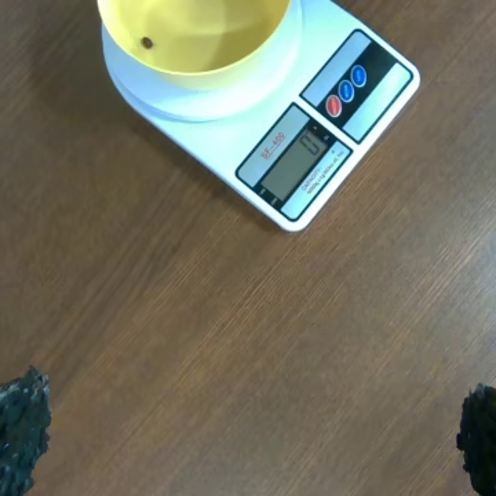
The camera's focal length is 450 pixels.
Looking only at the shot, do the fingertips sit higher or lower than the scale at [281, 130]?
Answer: In the shot, the fingertips appear lower than the scale at [281, 130].
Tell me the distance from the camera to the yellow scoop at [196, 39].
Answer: Somewhere near 30.7 cm.
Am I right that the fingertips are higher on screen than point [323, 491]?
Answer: Yes.
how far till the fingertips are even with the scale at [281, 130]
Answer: Still 25.1 cm.
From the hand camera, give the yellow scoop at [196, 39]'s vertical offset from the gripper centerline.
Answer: I'd say 6.7 cm up.
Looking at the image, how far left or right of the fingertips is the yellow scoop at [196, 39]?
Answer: Best guess: 4.5 cm left.
